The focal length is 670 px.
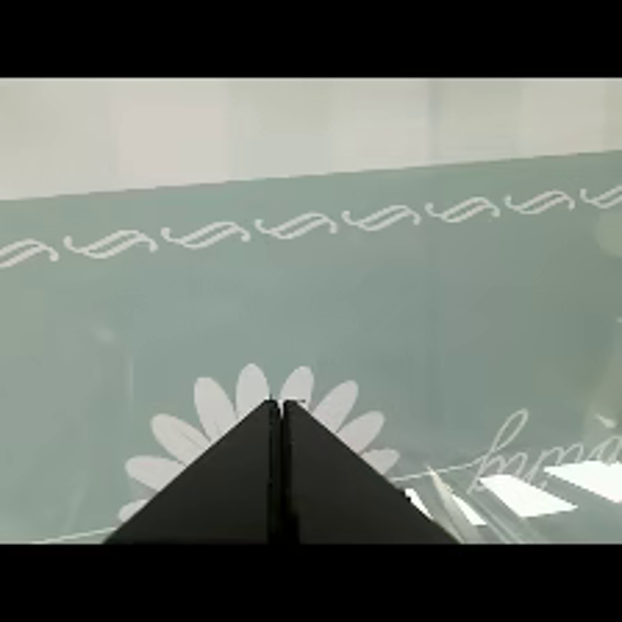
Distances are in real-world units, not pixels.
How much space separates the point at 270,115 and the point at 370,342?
101mm

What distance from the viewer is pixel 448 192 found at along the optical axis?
0.911 feet

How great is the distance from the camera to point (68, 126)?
23.9 centimetres

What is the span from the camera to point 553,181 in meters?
0.29

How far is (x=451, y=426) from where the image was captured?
300 mm

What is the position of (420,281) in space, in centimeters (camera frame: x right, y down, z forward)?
(5.5, -1.7, 28.3)

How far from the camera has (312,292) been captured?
0.27 m

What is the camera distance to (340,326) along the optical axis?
0.913 feet

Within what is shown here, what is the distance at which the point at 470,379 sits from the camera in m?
0.30

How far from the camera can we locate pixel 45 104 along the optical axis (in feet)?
0.77

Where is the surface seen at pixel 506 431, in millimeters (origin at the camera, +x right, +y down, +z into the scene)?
(100, 51, 308)

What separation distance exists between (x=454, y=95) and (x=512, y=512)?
0.19 meters

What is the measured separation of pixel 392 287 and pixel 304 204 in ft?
0.17

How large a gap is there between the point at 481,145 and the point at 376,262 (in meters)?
0.07

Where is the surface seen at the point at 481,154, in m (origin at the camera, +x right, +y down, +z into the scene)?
(0.080, -0.070, 0.277)

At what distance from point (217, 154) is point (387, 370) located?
115 mm

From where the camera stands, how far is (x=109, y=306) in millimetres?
255

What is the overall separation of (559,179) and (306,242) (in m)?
0.12
